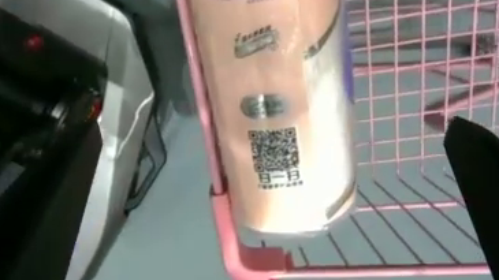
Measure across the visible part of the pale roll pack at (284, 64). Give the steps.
Actual size ≈ 7.9 cm
Edge pixels: (202, 70), (343, 61)
Size in pixels = √((343 − 202)² + (70 − 61)²) = 141 px
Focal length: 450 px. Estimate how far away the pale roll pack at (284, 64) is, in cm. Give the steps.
Depth = focal length × actual size ÷ size in pixels = 450 × 7.9 ÷ 141 = 25.2 cm
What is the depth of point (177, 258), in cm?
115.8
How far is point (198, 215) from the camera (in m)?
1.094
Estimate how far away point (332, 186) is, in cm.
27.1
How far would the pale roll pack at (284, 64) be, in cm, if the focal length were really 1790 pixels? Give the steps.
Depth = focal length × actual size ÷ size in pixels = 1790 × 7.9 ÷ 141 = 100.3 cm
